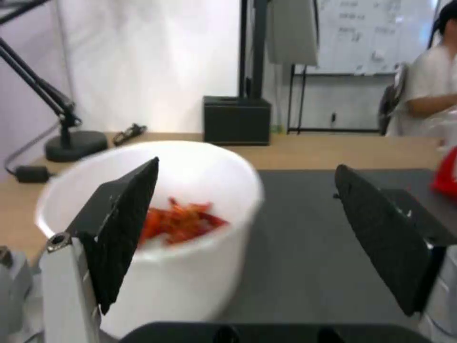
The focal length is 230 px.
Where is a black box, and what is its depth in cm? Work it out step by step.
Position in the image: (233, 120)
Endpoints: (203, 120), (270, 122)
Size in the image = sqrt((270 - 203)^2 + (122 - 120)^2) = 67 px
True size ≈ 19.3 cm
Depth = focal length * true size / size in the image = 230 * 19.3 / 67 = 66.3 cm
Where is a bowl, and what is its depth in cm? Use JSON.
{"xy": [183, 282], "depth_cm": 19.5}
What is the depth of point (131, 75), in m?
0.740
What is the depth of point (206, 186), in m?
0.369
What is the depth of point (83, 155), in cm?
57.4
